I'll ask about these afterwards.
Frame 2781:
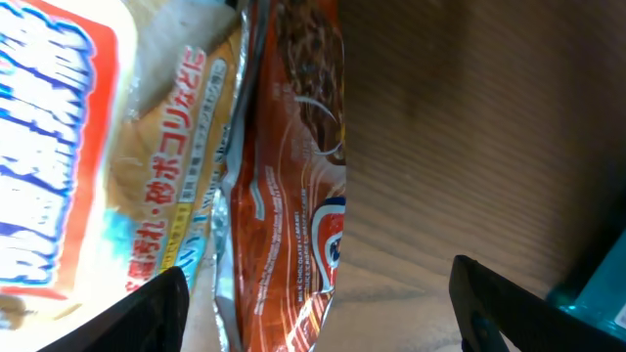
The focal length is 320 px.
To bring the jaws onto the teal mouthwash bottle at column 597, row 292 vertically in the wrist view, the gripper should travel 7.2 cm down.
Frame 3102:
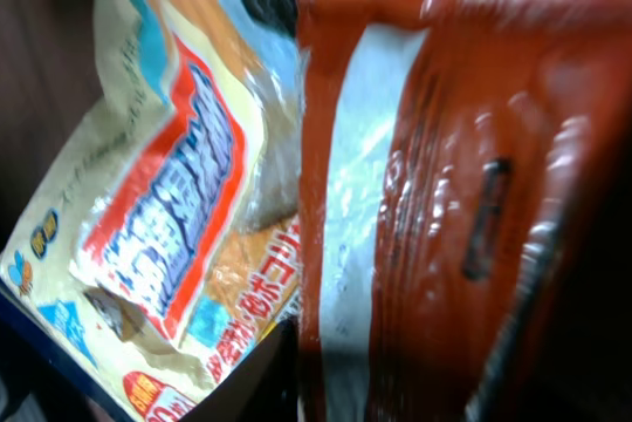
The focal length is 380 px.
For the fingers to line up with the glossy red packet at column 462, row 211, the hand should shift 1.8 cm right.
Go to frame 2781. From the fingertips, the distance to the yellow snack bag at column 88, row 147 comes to 7.5 cm.
